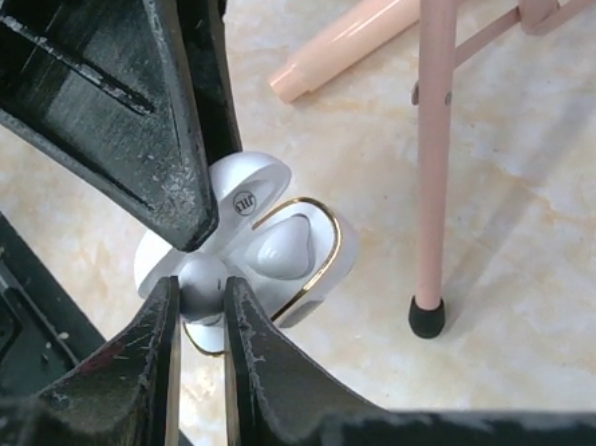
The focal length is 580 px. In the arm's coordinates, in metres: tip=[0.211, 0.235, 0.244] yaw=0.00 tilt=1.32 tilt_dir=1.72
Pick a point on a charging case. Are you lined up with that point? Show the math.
Charging case: pixel (277, 244)
Where the gripper would land if lowered vertically: (410, 384)
Offset right in the image: about 0.019 m, ignoring height (the point only appears left of the landing spot because of the viewpoint)
Offset up in the image: about 0.010 m
Image right, in the arm's axes = (cos(yaw), sin(yaw)) = (cos(0.00), sin(0.00)) = (1.000, 0.000)
Image up, in the arm's axes = (-sin(yaw), cos(yaw)) = (0.000, 1.000)
Move = offset right * image right + offset up * image up = 0.019 * (1.000, 0.000) + 0.010 * (0.000, 1.000) = (0.019, 0.010) m
Goal = tip + move = (0.211, 0.235) + (0.019, 0.010) = (0.230, 0.245) m
Distance to move = sqrt(0.019^2 + 0.010^2) = 0.021 m
Lined up (within 0.02 m)? 0.021 >= 0.02, so no
